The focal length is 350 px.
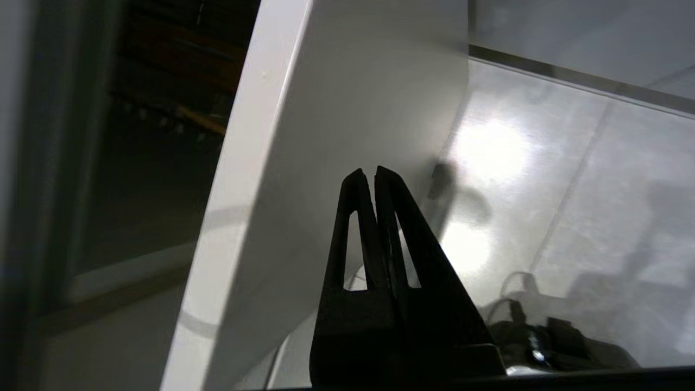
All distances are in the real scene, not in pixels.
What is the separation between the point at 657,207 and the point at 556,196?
7.10 inches

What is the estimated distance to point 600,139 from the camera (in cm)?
72.1

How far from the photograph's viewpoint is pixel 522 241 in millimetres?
808

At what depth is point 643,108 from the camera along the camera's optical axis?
68.9 centimetres

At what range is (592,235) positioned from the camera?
756mm

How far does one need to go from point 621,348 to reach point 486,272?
12.60 inches

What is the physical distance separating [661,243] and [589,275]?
0.14 metres

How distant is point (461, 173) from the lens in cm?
83.0

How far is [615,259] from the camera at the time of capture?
29.39 inches

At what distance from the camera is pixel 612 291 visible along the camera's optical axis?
75.8cm

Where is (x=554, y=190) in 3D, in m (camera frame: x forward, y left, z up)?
(0.767, -0.451, 0.025)

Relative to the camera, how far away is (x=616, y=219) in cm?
73.4

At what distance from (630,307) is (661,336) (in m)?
0.08

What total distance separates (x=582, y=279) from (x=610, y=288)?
0.05 metres

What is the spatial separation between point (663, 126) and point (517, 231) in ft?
1.10

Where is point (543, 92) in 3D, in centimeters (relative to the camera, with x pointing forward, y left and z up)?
(74.4, -41.5, 23.3)

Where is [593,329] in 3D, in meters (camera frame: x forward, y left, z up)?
(0.788, -0.551, -0.285)

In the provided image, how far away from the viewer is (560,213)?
2.530ft
